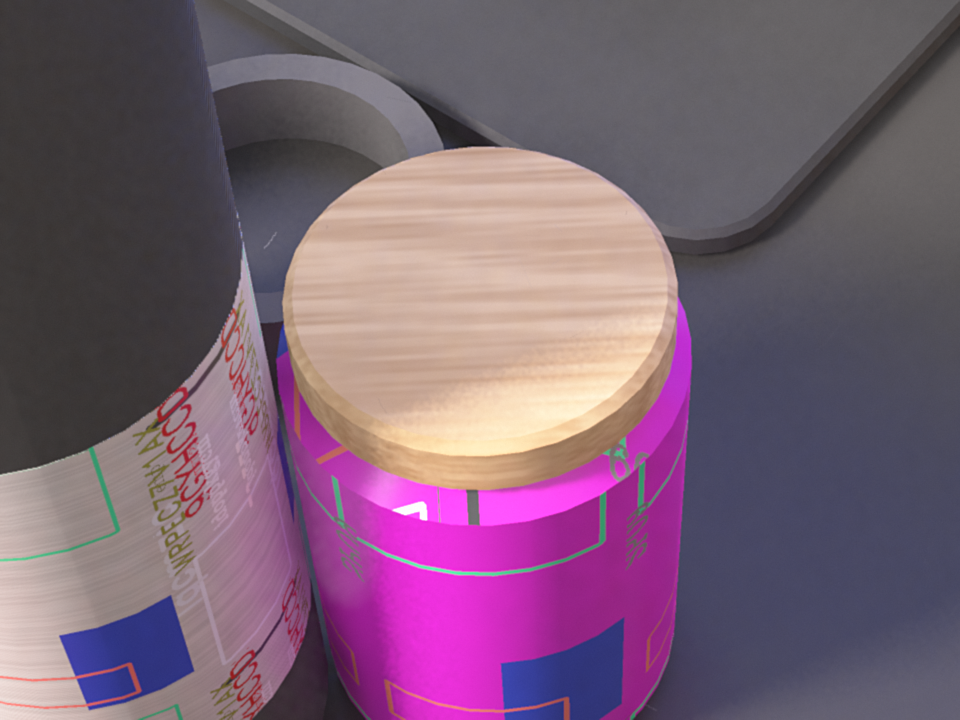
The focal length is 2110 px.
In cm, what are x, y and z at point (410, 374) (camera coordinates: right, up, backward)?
(-1.3, -0.3, -38.8)

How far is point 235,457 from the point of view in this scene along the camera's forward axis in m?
0.387

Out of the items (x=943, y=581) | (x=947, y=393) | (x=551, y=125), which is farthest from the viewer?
(x=551, y=125)

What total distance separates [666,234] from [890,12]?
105mm

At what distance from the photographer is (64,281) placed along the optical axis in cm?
31.8

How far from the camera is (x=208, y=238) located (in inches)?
13.67

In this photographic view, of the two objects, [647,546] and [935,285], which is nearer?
[647,546]

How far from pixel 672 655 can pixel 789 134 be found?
0.162 meters

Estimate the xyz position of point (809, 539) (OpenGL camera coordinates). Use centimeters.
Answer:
(8.0, -4.4, -51.5)

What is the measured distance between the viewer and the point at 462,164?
41.8 cm

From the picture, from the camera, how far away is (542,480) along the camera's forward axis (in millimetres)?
388

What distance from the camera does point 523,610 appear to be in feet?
1.368

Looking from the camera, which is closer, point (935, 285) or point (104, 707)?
point (104, 707)

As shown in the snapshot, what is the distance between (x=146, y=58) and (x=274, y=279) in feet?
0.870

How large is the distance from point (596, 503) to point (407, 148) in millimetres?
193

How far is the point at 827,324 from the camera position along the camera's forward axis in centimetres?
55.4

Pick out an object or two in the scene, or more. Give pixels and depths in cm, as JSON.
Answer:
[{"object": "jar", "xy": [489, 437], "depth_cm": 37.8}]

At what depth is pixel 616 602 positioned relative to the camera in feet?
1.413
